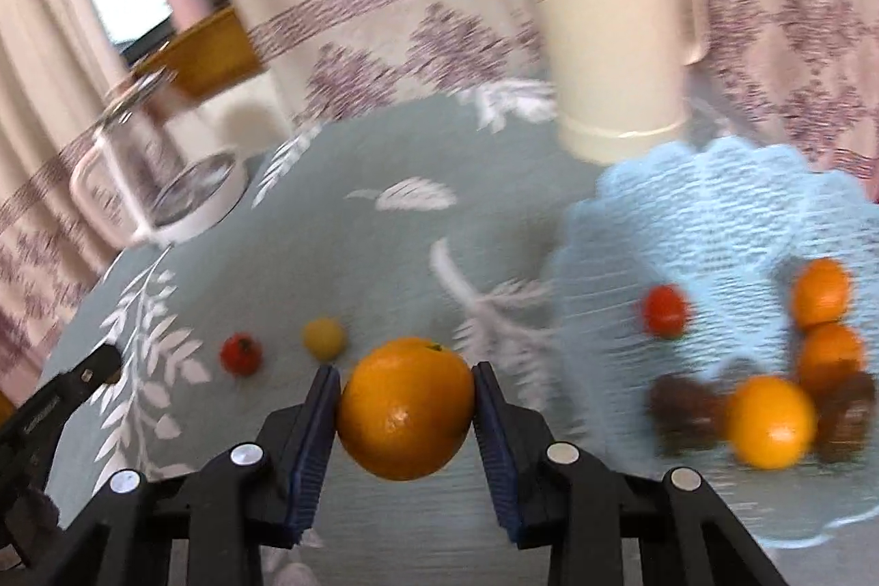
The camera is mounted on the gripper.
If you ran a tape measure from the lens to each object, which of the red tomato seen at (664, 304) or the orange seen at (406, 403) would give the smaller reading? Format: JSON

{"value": "the orange"}

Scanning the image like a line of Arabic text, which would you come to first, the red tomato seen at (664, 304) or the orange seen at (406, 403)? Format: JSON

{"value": "the red tomato"}

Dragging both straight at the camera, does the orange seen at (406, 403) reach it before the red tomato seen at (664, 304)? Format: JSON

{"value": "yes"}

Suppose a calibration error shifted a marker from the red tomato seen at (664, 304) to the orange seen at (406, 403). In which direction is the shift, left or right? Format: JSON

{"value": "left"}

